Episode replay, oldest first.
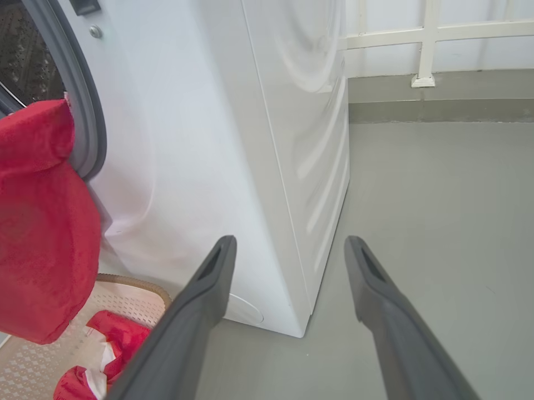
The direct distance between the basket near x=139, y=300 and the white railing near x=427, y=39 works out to 902 millimetres.
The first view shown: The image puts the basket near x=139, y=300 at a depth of 419 millimetres.
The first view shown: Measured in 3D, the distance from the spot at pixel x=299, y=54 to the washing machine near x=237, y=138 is 142 millimetres.
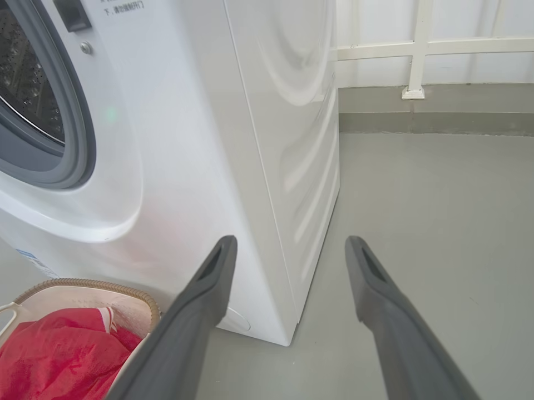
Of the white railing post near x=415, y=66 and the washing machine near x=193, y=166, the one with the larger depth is the white railing post.
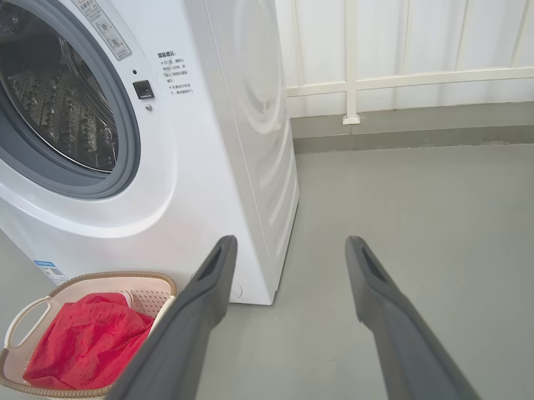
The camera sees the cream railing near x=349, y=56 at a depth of 919 millimetres.
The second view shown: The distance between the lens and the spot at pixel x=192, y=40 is 150 millimetres.
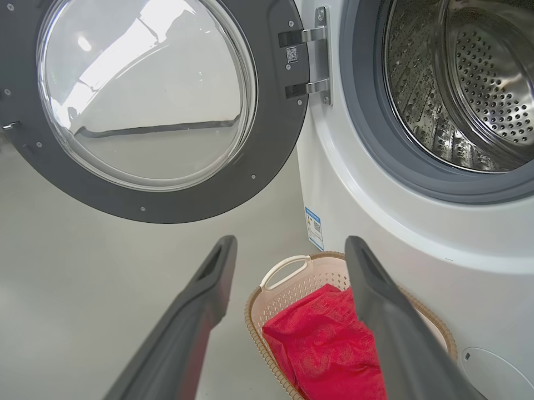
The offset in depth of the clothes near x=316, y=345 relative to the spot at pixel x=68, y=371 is -140 millimetres.
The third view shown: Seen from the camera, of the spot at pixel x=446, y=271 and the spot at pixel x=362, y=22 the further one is the spot at pixel x=362, y=22.
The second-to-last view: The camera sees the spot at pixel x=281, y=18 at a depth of 927 millimetres.
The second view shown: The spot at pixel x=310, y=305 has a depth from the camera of 448 millimetres.
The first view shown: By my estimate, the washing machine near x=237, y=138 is 186 millimetres from the camera.
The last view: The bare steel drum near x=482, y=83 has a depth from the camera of 499 millimetres.
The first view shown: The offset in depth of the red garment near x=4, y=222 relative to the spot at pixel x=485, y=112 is -425 millimetres.
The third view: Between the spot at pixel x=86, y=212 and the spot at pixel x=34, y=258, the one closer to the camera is the spot at pixel x=86, y=212.
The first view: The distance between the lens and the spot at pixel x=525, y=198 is 496 millimetres.
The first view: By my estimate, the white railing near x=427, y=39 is 702 millimetres from the camera.
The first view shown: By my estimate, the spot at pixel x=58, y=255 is 311 millimetres from the camera.
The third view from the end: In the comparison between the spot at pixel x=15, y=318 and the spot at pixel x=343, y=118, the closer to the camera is the spot at pixel x=15, y=318.
